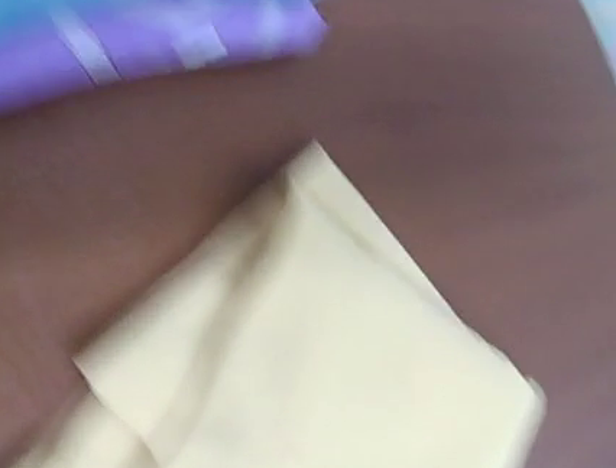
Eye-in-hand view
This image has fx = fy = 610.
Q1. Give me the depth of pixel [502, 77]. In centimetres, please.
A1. roughly 43.6 centimetres

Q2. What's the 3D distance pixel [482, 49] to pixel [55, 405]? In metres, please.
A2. roughly 0.376 metres

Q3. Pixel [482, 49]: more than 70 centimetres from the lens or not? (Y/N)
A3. N

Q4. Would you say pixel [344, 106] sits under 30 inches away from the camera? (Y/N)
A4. Y

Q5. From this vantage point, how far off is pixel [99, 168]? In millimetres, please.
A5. roughly 262 millimetres

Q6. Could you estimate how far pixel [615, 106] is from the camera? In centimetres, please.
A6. roughly 53.2 centimetres

